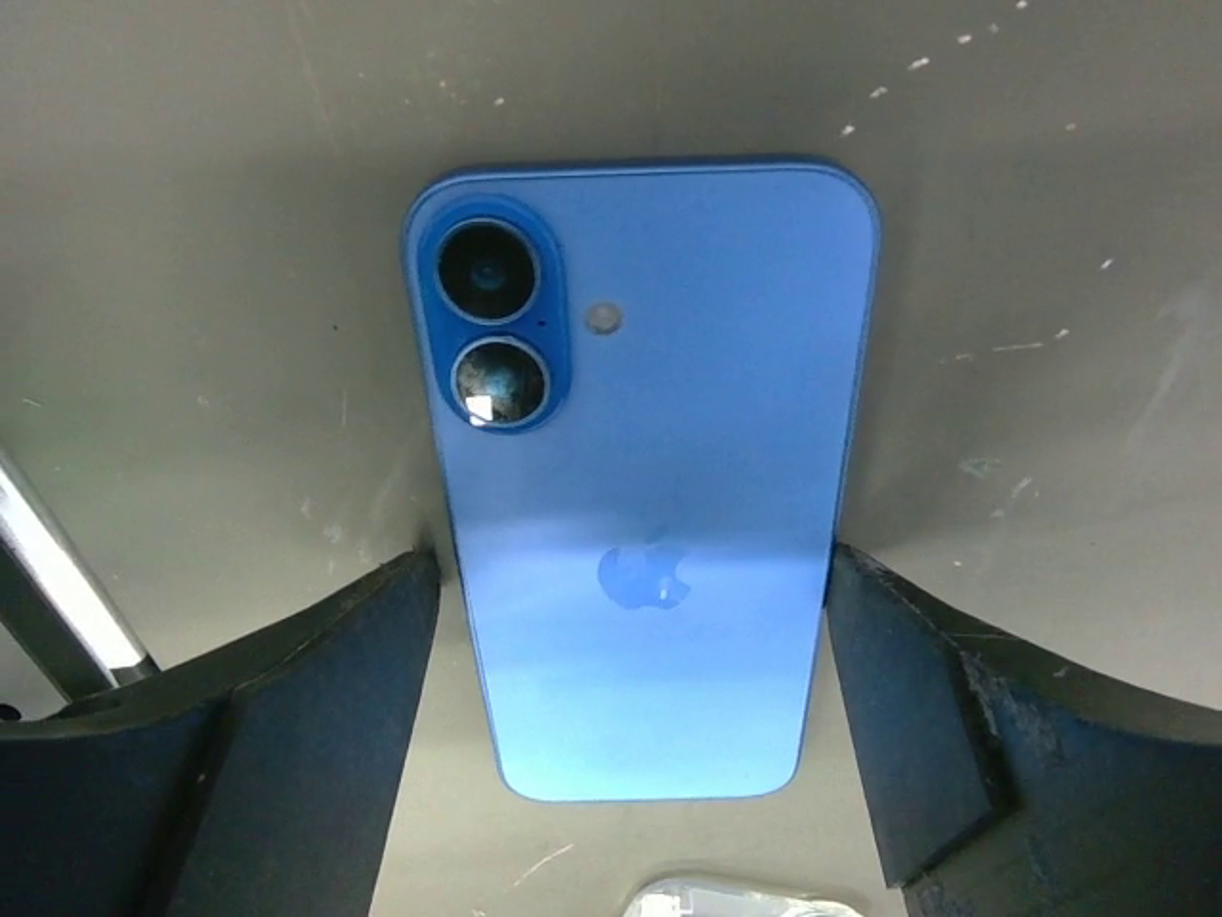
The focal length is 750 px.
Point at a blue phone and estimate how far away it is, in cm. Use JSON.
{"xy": [642, 333], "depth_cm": 11.4}
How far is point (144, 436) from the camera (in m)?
0.13
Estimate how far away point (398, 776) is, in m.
0.12
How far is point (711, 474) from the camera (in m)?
0.13
